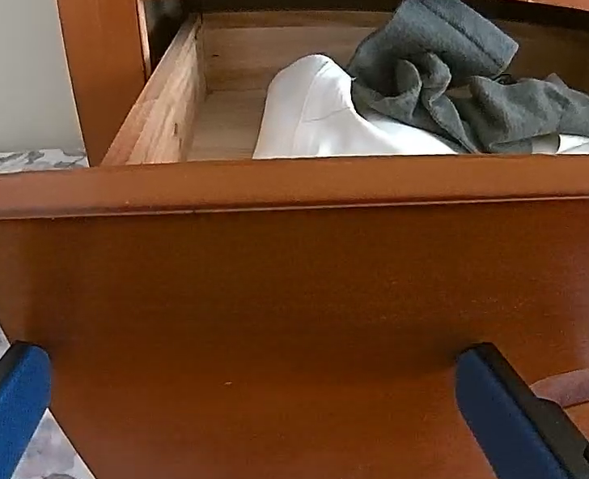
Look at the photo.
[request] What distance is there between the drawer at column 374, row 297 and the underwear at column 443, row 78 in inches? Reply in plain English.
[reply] Somewhere around 7.7 inches.
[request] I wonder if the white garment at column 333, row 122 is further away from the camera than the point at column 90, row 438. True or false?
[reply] true
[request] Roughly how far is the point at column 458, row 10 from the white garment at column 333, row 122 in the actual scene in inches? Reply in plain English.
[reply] Looks like 4.9 inches.
